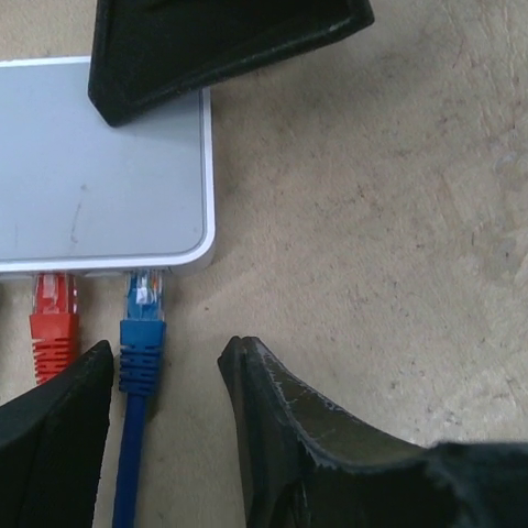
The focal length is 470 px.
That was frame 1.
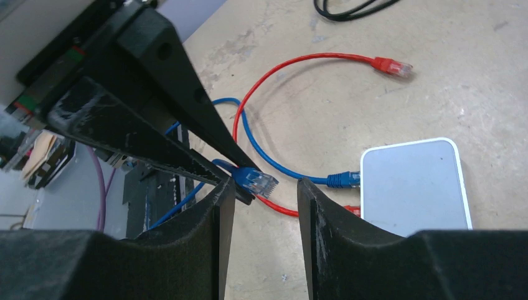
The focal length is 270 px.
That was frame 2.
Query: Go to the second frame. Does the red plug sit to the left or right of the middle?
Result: Right
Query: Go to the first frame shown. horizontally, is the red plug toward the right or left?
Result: Left
